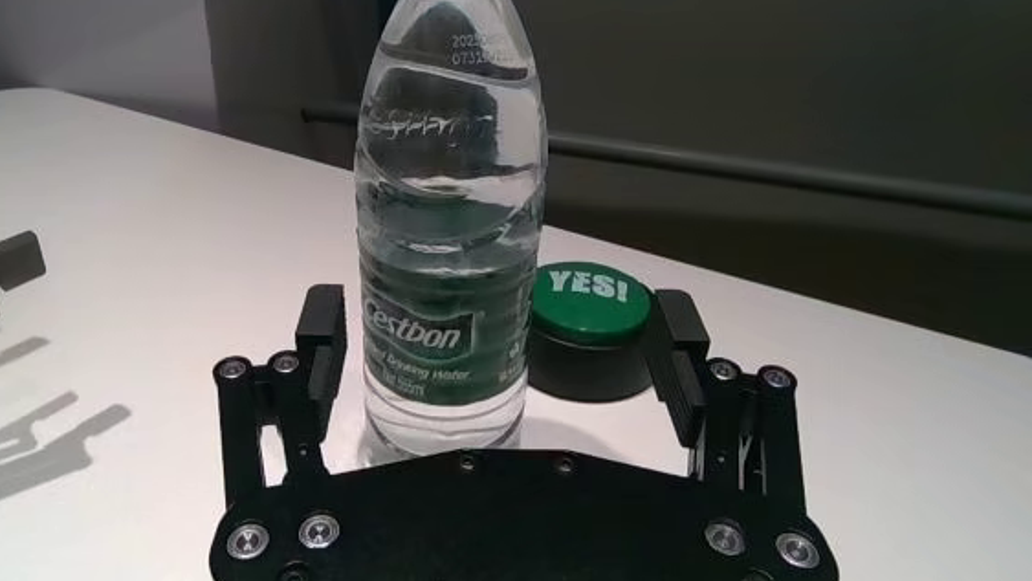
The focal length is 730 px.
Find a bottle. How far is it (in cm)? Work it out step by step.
Location: (451, 142)
Edge pixels: (356, 170), (543, 170)
Size in the image = 543 - 356 = 187 px
Actual size ≈ 5.9 cm
Depth = focal length * actual size / size in the image = 730 * 5.9 / 187 = 23.0 cm
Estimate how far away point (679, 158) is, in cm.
72.2
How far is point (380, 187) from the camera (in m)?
0.223
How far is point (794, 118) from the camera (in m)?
0.875
